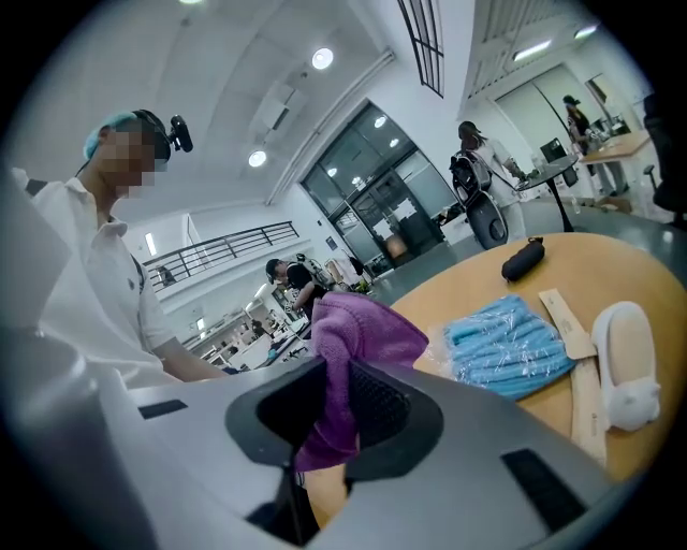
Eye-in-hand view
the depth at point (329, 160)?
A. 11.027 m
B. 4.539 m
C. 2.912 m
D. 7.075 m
B
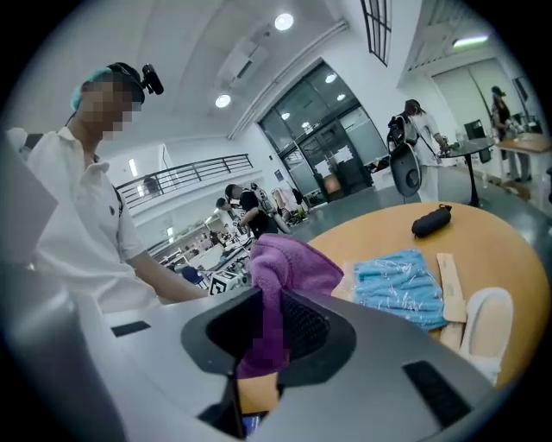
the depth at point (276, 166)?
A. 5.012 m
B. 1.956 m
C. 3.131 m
A
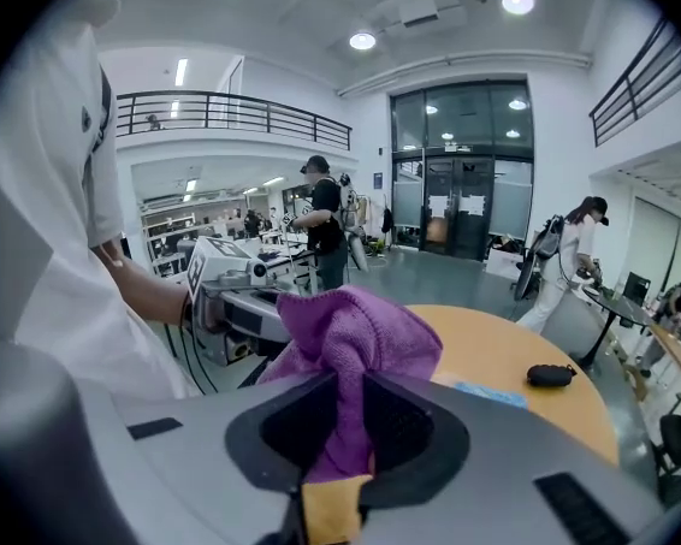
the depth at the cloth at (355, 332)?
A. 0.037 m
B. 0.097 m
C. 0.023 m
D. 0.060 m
B
